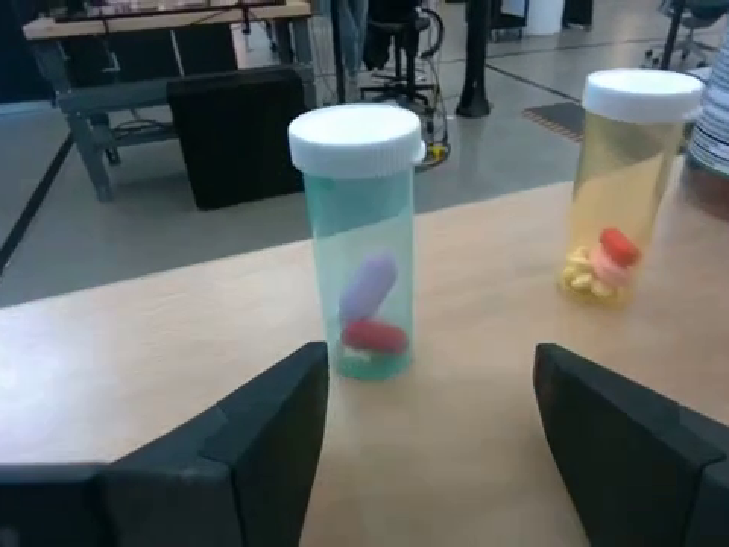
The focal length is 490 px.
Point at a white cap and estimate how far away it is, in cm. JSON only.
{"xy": [356, 142], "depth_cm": 9.7}
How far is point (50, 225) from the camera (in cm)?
229.8
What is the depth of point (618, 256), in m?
0.136
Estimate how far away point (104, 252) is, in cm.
207.5
